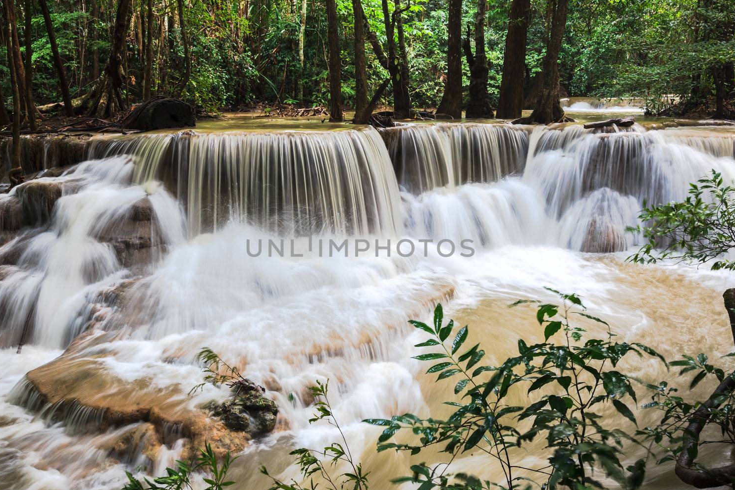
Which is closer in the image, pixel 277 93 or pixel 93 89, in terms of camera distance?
pixel 93 89

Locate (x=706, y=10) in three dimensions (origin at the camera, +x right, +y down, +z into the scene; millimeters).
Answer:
(7143, -4943, 11170)

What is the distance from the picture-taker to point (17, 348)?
5.46 meters

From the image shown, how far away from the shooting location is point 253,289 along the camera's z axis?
6238 millimetres

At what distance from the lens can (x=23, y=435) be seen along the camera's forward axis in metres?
4.03

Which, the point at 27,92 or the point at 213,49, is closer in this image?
the point at 27,92

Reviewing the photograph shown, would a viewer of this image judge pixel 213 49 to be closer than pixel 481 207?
No

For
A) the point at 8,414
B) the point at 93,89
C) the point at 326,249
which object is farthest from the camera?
the point at 93,89

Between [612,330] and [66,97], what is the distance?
10835 mm

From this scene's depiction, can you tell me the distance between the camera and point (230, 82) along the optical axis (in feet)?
51.5

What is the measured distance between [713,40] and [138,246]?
39.1 feet

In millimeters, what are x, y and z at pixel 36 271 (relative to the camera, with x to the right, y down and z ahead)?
(-3949, 316, 6179)

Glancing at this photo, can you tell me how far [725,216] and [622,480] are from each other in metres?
2.69

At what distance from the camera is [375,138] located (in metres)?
8.60

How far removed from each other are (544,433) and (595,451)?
2804 mm

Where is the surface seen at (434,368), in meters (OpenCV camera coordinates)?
(0.22, 0.42, 1.76)

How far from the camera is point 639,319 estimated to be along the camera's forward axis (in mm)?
5844

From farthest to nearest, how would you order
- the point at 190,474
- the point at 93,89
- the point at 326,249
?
the point at 93,89, the point at 326,249, the point at 190,474

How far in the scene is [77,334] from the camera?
552 cm

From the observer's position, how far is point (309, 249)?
7.35m

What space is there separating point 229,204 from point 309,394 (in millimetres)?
3681

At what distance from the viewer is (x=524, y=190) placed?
9.53 metres

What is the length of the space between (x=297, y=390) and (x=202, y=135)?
4.40 meters
